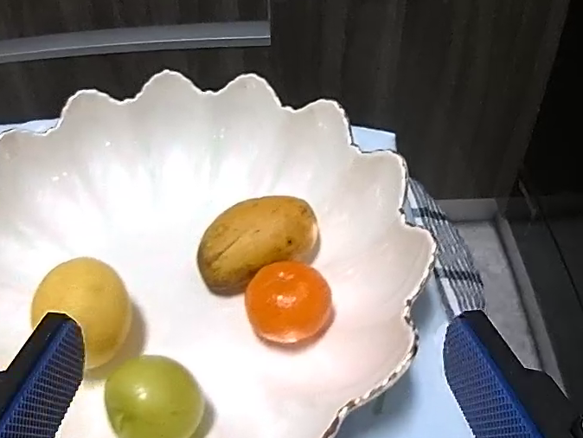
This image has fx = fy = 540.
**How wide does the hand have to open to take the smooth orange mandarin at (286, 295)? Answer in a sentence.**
The real-world width of the smooth orange mandarin at (286, 295) is close to 4.5cm.

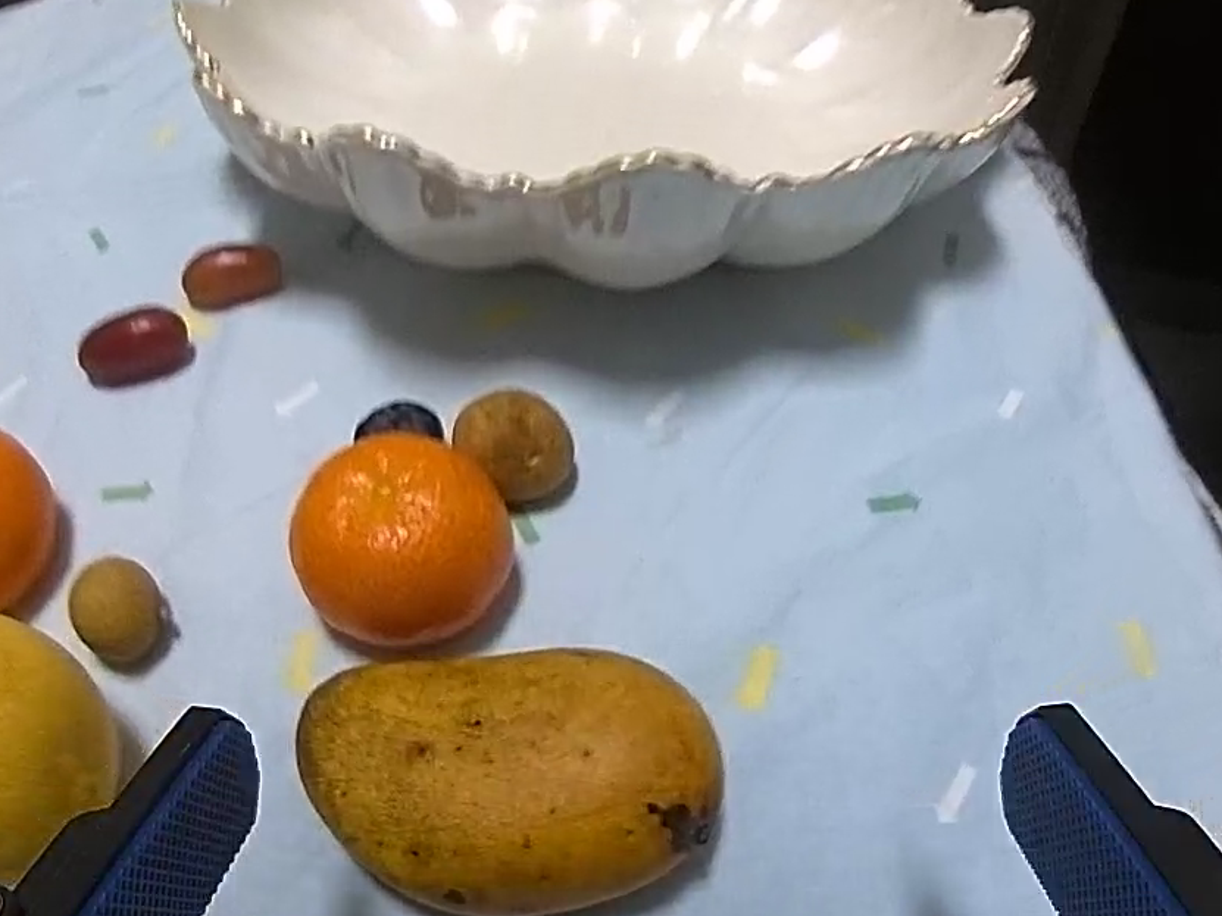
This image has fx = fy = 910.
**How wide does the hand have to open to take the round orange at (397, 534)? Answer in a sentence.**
The real-world width of the round orange at (397, 534) is close to 4.5cm.

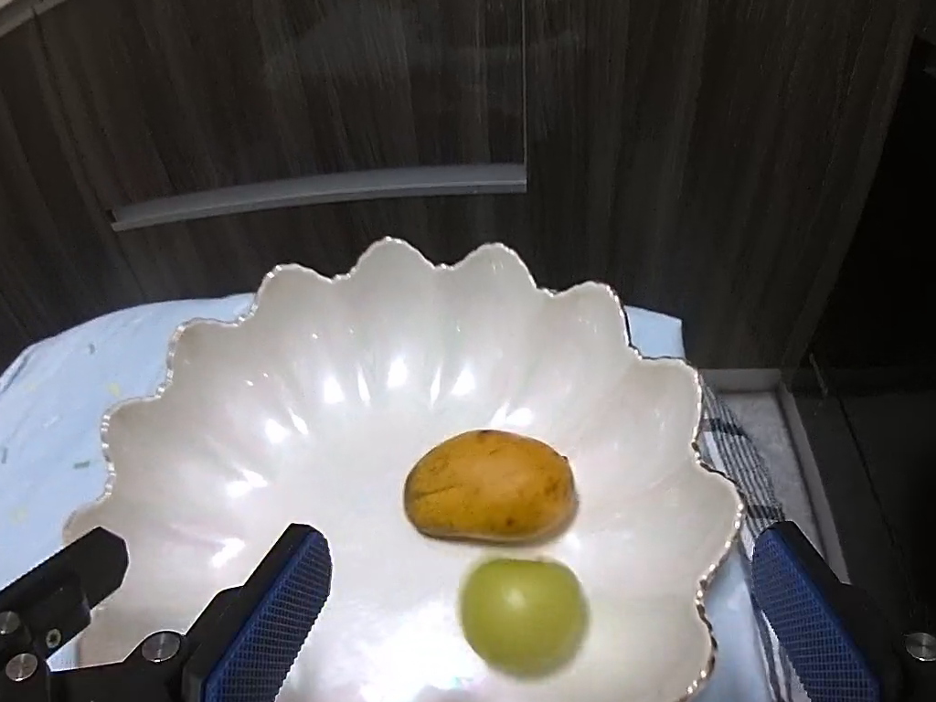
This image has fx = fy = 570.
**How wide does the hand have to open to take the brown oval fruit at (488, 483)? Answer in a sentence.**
The real-world width of the brown oval fruit at (488, 483) is close to 4.9cm.

